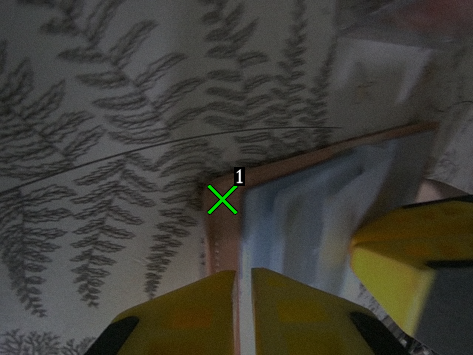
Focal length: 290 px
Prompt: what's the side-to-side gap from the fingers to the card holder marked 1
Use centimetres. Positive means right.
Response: -0.7

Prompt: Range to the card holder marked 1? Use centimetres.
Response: 9.4

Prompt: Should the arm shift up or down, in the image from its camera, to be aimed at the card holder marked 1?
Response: up

